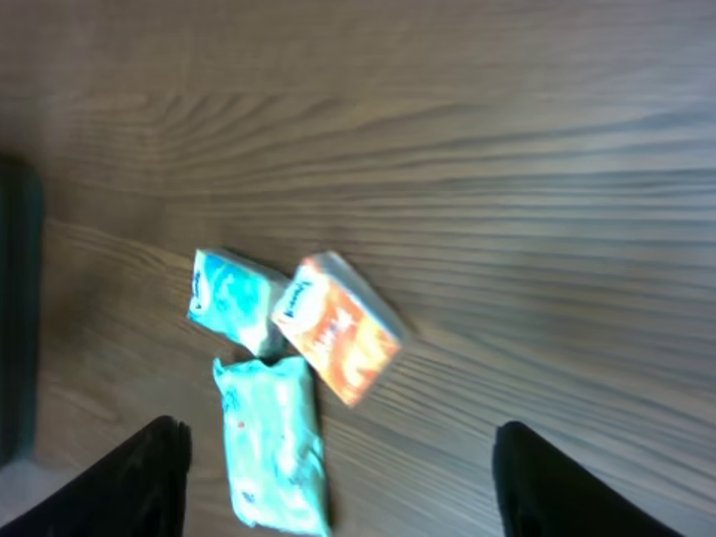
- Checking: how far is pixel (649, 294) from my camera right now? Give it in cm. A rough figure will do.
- approximately 22 cm
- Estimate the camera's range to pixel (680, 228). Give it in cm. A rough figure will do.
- approximately 21 cm
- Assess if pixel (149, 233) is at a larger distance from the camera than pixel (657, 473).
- yes
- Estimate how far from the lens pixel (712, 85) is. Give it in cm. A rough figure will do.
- approximately 20 cm
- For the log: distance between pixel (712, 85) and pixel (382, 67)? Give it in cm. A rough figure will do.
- approximately 16 cm
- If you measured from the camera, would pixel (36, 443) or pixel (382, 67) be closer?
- pixel (382, 67)
